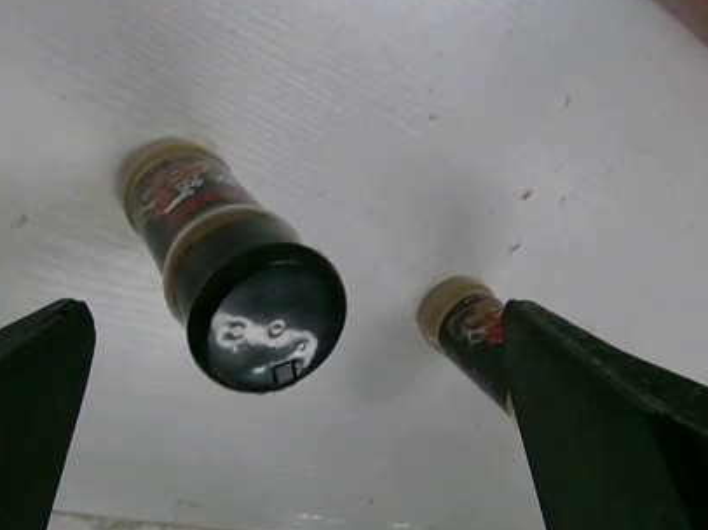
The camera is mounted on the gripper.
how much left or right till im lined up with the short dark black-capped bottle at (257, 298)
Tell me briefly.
Should be 1 cm to the left.
